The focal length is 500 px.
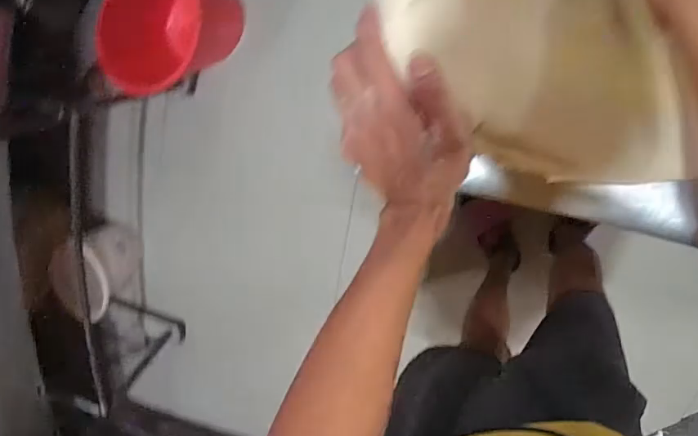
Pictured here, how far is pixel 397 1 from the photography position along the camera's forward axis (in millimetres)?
327

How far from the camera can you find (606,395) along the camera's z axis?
1.732ft

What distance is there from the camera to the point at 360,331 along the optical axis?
12.27 inches

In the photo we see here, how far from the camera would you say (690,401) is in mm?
1301

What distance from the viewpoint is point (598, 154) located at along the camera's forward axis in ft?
1.114

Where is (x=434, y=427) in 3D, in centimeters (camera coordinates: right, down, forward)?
(10.7, 27.9, 61.9)

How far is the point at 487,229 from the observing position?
1.241 metres

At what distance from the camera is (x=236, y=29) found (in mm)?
1259

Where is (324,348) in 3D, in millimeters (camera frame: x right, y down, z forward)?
(-17, 83, 313)

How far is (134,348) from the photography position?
162.7cm

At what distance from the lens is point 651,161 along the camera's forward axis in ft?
1.093
